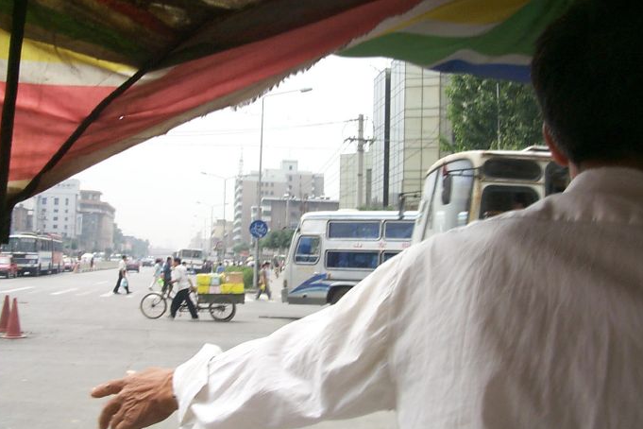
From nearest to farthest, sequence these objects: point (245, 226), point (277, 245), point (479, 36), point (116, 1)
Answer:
point (116, 1) → point (479, 36) → point (277, 245) → point (245, 226)

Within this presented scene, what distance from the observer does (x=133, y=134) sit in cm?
207

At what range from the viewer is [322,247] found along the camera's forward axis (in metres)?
16.3

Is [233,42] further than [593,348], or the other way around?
[233,42]

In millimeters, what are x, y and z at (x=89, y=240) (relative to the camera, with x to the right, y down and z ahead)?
(-26262, 2938, 72230)

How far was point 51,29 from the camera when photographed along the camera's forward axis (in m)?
1.67

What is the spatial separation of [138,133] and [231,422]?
46.7 inches

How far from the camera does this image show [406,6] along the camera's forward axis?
199cm

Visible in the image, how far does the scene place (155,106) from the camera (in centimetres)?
198

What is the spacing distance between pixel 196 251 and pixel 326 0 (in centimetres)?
5353

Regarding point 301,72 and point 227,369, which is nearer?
point 227,369

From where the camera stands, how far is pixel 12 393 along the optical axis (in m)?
6.65

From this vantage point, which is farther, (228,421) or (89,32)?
(89,32)

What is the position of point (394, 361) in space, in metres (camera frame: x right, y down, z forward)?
(0.12, 0.24, 1.06)

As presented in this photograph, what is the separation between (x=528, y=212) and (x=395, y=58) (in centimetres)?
176

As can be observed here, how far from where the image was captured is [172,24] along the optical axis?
1.69 meters

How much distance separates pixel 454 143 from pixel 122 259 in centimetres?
1278

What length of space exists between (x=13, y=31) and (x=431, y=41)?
4.83 feet

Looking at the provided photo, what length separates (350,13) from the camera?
73.4 inches

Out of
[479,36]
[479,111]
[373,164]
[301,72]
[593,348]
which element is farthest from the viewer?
[373,164]

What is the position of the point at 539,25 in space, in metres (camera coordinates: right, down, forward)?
(0.83, -0.72, 2.47)

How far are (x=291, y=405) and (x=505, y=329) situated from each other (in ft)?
1.37

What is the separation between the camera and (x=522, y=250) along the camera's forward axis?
3.25 feet
